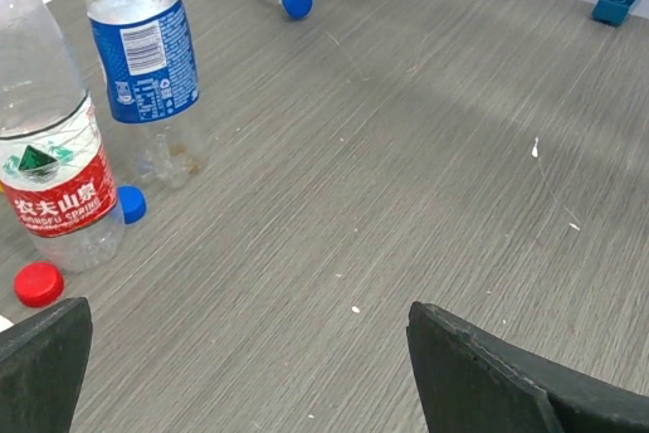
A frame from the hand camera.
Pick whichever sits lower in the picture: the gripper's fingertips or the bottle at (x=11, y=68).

the gripper's fingertips

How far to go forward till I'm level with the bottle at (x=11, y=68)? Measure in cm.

15.5

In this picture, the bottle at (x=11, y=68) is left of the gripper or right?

left

